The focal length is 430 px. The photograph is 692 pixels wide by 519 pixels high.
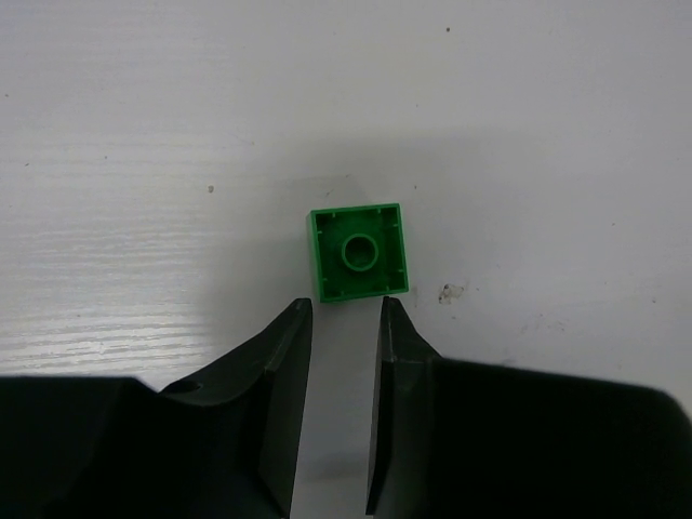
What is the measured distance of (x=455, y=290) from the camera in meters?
0.177

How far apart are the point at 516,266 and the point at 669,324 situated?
8.5 centimetres

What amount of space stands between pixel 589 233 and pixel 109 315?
0.202m

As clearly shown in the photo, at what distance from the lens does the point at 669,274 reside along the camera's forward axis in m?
0.199

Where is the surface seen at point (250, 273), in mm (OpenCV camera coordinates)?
(-36, 4, 161)

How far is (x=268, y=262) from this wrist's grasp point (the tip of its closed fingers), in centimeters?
3.2

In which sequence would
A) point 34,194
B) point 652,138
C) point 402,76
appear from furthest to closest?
1. point 652,138
2. point 402,76
3. point 34,194

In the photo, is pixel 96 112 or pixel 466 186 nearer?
pixel 96 112

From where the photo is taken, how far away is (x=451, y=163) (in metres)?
0.178

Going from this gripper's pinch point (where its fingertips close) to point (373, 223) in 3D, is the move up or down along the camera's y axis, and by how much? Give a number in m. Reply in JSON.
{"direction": "up", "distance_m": 0.032}

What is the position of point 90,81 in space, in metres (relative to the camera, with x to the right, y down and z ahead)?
(-0.092, -0.066, 0.152)

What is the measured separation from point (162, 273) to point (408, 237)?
0.313ft

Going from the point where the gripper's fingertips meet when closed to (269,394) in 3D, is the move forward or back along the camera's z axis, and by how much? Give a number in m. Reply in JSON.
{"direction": "back", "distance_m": 0.063}

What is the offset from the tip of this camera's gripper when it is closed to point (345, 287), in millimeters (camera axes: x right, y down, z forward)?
(6, -8, 6)

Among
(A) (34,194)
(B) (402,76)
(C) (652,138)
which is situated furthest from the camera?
(C) (652,138)

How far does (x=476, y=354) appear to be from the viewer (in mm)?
178

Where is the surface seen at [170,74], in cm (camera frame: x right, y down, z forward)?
(-6.6, -7.1, 15.7)

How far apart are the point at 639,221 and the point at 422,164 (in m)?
0.110

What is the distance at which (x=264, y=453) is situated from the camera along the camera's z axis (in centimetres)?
8.3

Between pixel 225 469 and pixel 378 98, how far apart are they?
150 millimetres

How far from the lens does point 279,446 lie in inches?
3.82

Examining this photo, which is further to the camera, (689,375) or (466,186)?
(689,375)

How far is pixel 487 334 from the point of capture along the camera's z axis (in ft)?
0.590

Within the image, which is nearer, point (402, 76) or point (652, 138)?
point (402, 76)

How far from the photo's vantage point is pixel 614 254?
193mm

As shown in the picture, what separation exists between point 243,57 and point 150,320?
0.345ft

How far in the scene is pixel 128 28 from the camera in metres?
0.155
